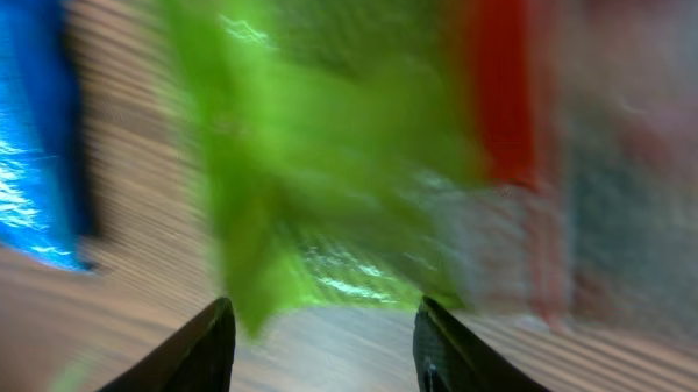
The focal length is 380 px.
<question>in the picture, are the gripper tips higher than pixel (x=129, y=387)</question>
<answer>yes</answer>
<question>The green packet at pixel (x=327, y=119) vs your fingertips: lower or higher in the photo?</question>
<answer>higher</answer>
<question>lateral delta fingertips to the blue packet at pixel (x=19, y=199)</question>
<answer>9.3 centimeters left</answer>
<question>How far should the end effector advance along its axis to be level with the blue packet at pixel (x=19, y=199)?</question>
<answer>2.9 centimeters</answer>
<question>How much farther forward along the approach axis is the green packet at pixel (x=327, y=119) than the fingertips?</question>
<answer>1.9 centimeters</answer>
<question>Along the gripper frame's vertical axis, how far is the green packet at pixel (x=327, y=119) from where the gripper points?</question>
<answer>4.6 centimeters up</answer>
